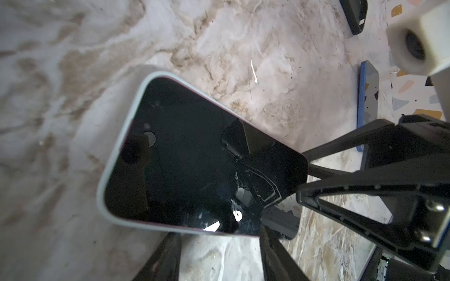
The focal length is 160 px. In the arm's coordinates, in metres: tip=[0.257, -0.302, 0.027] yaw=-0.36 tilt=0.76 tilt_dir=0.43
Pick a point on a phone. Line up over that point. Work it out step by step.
Phone: at (194, 158)
Where the gripper would land: (208, 229)
Offset right in the picture: about -0.010 m
Offset up in the picture: about 0.044 m
Picture right, in the arm's axes = (cos(yaw), sin(yaw)) = (cos(-0.36), sin(-0.36)) = (0.936, -0.352)
Picture up, in the arm's axes = (-sin(yaw), cos(yaw)) = (0.352, 0.936)
Move = offset right * picture right + offset up * picture up = -0.010 * (0.936, -0.352) + 0.044 * (0.352, 0.936) = (0.006, 0.045) m
Target = tip + move = (0.257, -0.302) + (0.006, 0.045) = (0.263, -0.257) m
Length of the move = sqrt(0.006^2 + 0.045^2) = 0.045 m
Lined up already (within 0.02 m)? 0.045 >= 0.02, so no
